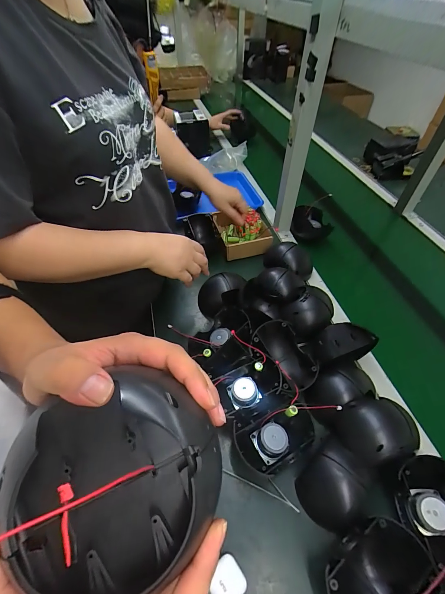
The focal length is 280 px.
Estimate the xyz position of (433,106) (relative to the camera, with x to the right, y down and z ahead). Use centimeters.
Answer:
(157.4, -141.6, 205.4)

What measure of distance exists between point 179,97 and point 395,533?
1.692 m

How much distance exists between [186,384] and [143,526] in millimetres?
84

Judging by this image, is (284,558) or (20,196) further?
(284,558)

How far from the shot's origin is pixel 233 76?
156.6 centimetres

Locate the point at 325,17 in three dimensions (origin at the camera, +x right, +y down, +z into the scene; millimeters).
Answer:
(173, -471, 465)

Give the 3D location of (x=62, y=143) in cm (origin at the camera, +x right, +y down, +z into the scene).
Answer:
(-19.8, -19.0, 34.2)

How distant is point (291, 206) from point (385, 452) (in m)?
0.613

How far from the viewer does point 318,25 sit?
0.478 metres

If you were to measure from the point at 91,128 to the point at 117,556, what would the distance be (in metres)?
0.435

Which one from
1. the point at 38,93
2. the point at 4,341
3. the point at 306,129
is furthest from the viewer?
the point at 306,129

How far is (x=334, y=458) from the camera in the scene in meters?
0.414

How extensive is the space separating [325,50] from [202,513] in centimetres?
67.6

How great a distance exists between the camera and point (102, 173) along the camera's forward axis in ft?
1.284

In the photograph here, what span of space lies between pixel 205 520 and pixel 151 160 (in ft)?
1.729

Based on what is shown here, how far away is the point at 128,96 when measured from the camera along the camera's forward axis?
0.428 m

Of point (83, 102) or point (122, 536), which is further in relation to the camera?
point (83, 102)

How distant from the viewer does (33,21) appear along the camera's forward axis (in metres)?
0.305

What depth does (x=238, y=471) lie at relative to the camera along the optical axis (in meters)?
0.444

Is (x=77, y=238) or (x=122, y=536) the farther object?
(x=77, y=238)

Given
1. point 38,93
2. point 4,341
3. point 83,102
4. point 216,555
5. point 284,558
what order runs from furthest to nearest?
point 284,558 > point 83,102 > point 38,93 > point 4,341 > point 216,555

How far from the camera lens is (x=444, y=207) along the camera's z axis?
102.8 centimetres

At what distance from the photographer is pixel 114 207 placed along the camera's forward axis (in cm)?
43.8
